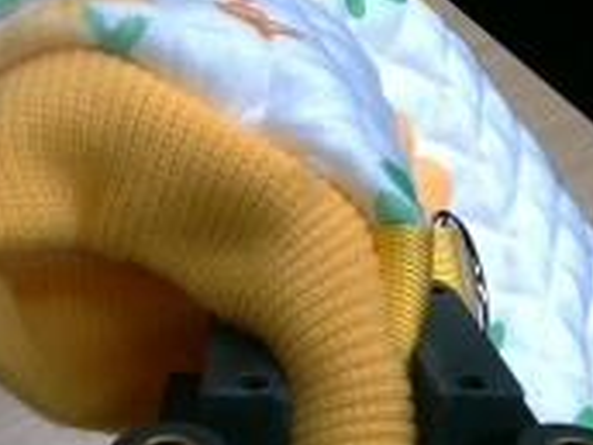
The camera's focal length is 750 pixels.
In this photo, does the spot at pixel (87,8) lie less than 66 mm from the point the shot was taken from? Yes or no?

no

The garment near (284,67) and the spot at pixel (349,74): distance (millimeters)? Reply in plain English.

14 mm or so.

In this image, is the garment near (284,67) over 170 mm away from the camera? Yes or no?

no

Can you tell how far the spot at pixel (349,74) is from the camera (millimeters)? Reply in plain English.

Approximately 97 mm.

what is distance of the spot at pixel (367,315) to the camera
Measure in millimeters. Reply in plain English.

The depth is 82 mm.

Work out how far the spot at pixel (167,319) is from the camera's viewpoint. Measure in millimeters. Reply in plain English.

I'd say 97 mm.

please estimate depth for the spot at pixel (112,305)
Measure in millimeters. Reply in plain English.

I'd estimate 94 mm.

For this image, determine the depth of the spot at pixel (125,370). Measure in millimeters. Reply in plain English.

About 100 mm.

